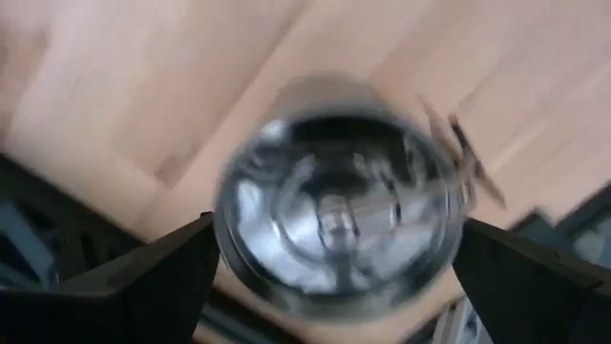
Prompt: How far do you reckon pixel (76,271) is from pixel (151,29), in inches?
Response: 5.1 inches

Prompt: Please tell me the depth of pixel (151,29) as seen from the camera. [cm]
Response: 15.4 centimeters

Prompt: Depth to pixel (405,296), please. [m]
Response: 0.104 meters

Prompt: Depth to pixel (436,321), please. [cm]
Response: 22.3 centimeters

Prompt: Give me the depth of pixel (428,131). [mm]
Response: 172 millimeters

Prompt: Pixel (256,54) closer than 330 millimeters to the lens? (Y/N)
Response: Y

